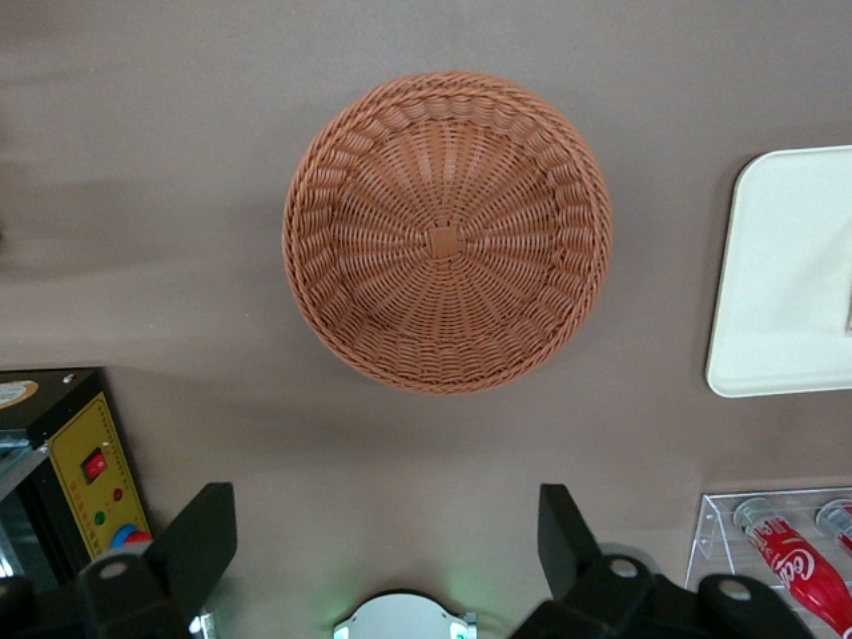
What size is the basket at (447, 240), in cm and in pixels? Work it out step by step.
Actual size ~ 28.6 cm
Edges: (284, 232), (610, 232)
Size in pixels = 610 - 284 = 326 px
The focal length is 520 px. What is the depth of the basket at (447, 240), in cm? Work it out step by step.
Distance from the camera = focal length * actual size / size in pixels = 520 * 28.6 / 326 = 45.6 cm
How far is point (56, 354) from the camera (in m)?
0.557
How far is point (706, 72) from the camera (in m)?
0.456
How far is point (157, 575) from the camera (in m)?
0.111
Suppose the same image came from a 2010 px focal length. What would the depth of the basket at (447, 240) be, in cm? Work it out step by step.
Distance from the camera = focal length * actual size / size in pixels = 2010 * 28.6 / 326 = 176.3 cm
